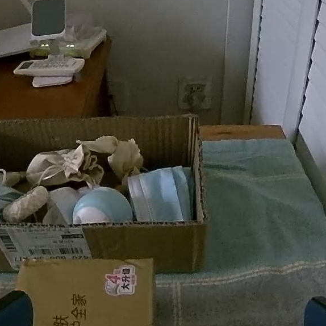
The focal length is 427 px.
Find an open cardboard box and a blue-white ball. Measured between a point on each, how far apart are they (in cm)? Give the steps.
Open cardboard box: at (71, 247), depth ≈ 32.6 cm
Blue-white ball: at (103, 208), depth ≈ 32.3 cm
Difference in the image plane ≈ 4.0 cm
Depth difference = 32.6 − 32.3 = 0.3 cm
Distance = √(difference in the image plane² + depth difference²) = √(4.0² + 0.3²) = 4.0 cm
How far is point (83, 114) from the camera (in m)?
0.672
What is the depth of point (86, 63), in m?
0.810
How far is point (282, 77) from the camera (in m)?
0.720
